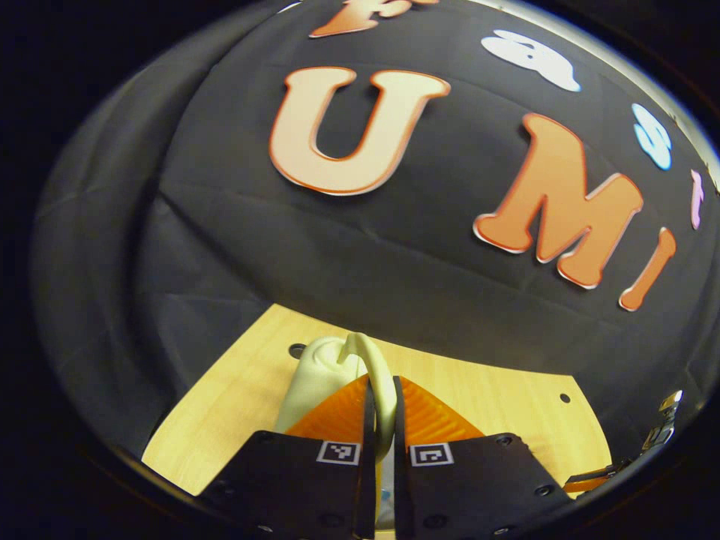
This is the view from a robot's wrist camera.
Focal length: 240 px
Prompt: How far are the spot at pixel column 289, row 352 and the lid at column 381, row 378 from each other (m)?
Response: 0.491 m.

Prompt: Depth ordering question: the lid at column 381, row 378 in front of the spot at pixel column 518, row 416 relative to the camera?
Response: Yes.

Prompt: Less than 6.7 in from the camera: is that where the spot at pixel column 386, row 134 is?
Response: No.

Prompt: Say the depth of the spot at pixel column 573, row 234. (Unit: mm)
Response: 342 mm.

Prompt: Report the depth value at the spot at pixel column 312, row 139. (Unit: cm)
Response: 40.3 cm.

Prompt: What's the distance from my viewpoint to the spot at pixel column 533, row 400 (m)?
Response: 0.503 m.

